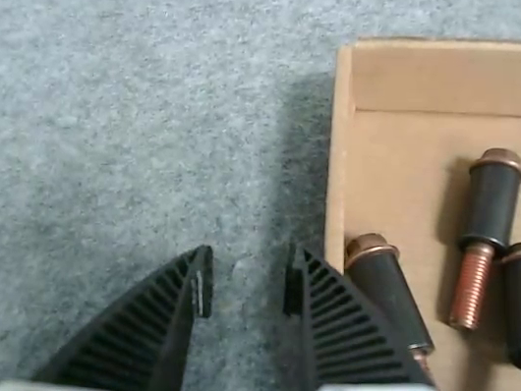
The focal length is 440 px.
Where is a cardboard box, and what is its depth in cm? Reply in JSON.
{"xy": [423, 105], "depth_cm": 20.7}
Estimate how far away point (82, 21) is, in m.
0.28
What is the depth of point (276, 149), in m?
0.21
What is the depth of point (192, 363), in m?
0.16
